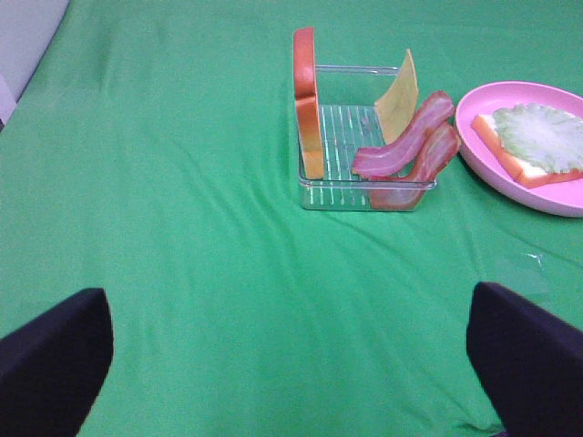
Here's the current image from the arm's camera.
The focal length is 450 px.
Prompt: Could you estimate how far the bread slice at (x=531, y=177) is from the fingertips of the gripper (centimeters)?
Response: around 44.4 centimeters

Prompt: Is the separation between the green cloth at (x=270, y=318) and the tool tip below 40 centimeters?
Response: yep

